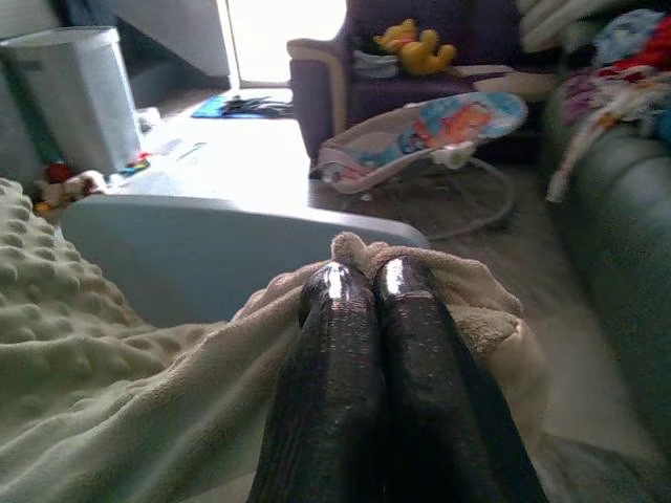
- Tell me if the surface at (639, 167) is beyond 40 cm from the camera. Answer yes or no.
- Yes.
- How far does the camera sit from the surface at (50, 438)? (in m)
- Roughly 0.112 m.
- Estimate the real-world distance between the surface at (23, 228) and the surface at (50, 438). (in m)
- Roughly 0.173 m.
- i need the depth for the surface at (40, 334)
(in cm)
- Roughly 18.2 cm.
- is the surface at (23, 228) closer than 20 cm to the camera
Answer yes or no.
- No.
